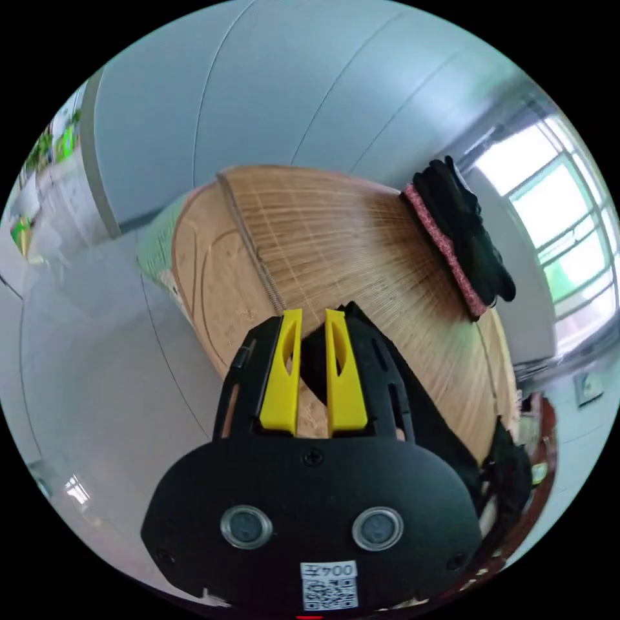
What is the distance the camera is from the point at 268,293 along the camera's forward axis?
20.5 cm

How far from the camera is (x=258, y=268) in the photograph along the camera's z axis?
8.15 inches
